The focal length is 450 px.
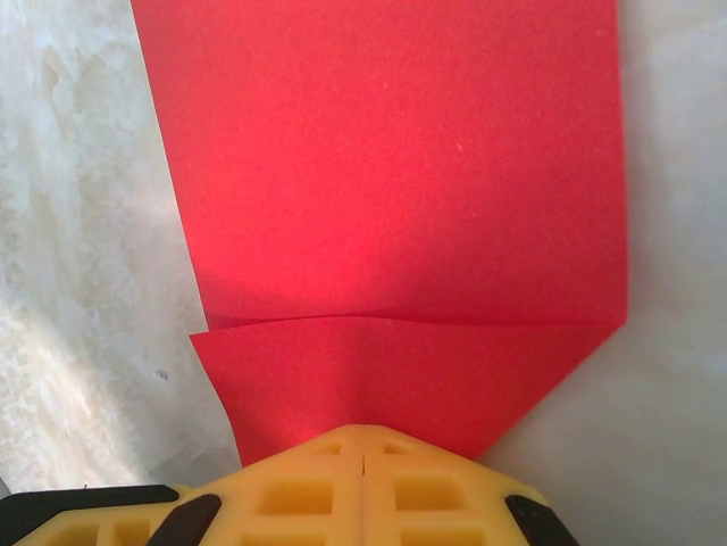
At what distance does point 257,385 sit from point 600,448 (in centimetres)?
7.6

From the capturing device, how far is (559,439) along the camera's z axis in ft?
0.226

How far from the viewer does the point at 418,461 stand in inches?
2.87

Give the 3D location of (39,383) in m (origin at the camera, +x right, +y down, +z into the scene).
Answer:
(-0.157, 0.051, 0.214)

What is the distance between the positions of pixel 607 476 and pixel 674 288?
30 mm

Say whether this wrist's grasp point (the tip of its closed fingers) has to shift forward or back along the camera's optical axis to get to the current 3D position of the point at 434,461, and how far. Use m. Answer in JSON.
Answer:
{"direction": "back", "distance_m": 0.021}

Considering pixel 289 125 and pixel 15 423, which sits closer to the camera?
pixel 289 125

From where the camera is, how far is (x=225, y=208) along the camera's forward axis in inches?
4.21

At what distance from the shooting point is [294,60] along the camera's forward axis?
0.284 ft

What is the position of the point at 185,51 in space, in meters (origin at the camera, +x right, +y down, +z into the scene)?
(-0.042, -0.053, 0.104)

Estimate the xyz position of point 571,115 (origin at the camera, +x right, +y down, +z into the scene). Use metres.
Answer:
(0.029, -0.022, 0.061)

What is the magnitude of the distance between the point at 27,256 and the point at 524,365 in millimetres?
213

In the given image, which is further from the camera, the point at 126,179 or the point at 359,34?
the point at 126,179

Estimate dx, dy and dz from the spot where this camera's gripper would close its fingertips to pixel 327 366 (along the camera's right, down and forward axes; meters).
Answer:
(-0.008, -0.016, 0.002)

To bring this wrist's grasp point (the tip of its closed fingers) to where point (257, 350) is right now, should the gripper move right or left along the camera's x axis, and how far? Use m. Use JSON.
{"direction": "left", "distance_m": 0.026}

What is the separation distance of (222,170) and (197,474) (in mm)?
95

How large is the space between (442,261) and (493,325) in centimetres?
1.4

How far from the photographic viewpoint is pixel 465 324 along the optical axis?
76 mm

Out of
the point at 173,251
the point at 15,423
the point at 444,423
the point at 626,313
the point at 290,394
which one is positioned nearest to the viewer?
the point at 626,313

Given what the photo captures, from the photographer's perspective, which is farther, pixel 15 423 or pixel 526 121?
pixel 15 423

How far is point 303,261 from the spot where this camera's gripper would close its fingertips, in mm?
41

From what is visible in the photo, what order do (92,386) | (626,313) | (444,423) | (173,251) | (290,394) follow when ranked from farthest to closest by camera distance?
(92,386) > (173,251) > (290,394) > (444,423) > (626,313)

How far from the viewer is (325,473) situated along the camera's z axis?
7.0 cm

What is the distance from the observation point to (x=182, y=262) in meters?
0.123

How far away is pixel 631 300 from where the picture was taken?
0.060 m

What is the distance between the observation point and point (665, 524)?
0.062m

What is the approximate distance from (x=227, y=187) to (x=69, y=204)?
0.300 ft
